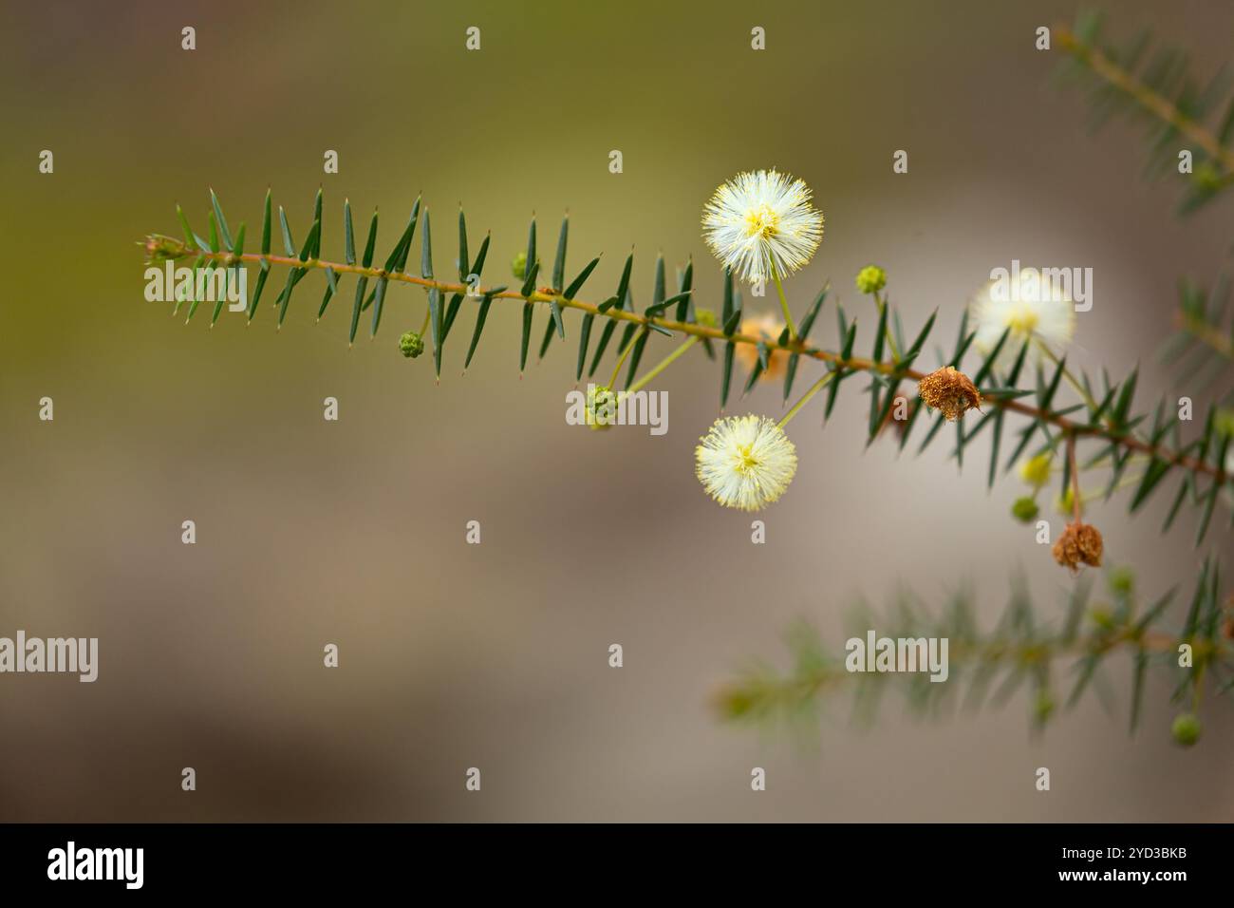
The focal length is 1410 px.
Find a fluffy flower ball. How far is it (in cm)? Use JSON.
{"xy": [763, 225], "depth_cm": 14.0}
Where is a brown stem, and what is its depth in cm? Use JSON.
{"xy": [720, 336], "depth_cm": 13.5}
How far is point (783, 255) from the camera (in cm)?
14.0
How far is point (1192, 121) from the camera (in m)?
0.157
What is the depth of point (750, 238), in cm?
14.0
